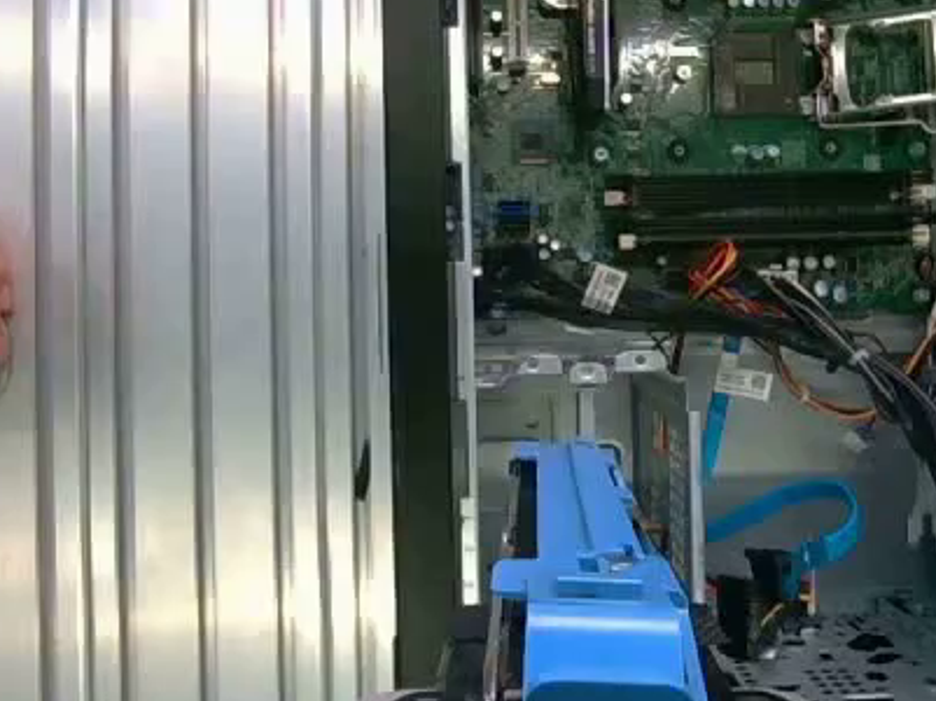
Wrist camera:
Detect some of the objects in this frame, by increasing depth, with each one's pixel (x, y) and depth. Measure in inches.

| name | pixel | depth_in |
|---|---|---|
| blue flat cable | [825, 550] | 10.9 |
| blue flat cable | [720, 403] | 16.3 |

